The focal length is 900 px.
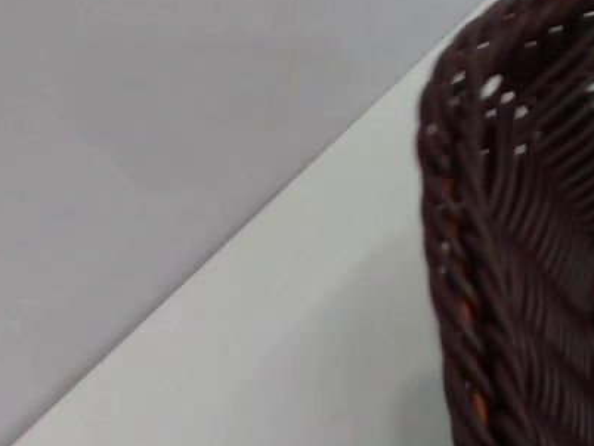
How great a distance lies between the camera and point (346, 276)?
0.32 m

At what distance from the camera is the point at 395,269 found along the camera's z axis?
31.0 centimetres

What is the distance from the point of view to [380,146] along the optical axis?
0.33 m

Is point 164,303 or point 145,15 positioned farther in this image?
point 164,303

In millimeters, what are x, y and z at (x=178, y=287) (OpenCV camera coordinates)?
(-44, 24, 338)

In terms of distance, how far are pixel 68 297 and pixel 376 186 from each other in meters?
0.11

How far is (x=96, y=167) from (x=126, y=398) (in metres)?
0.09

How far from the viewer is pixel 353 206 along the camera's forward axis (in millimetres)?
326

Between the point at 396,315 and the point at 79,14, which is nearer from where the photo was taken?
the point at 79,14

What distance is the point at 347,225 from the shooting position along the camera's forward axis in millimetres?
323

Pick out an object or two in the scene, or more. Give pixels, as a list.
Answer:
- basket [540, 293]

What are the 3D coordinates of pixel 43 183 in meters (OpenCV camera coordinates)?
(-0.077, -0.012, 0.278)

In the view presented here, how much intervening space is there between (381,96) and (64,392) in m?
0.16

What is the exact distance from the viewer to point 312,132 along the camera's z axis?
331 mm

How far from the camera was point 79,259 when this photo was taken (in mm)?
303

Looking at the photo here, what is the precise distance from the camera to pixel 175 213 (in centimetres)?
31.5

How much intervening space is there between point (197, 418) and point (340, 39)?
0.459 feet

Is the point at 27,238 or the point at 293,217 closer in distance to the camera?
the point at 27,238
